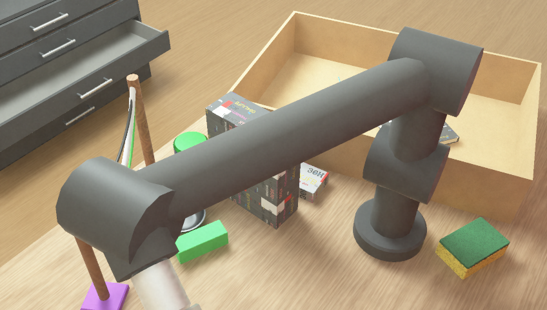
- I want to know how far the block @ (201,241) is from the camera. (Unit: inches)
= 35.7
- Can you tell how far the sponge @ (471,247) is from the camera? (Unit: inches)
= 35.3
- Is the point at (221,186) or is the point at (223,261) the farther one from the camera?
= point at (223,261)
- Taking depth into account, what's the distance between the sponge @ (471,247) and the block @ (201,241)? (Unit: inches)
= 18.5
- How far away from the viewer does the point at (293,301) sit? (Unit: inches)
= 33.8
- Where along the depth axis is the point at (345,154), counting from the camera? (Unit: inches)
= 40.8
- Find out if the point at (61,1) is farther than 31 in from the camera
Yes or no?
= yes
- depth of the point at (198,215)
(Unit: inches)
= 38.7
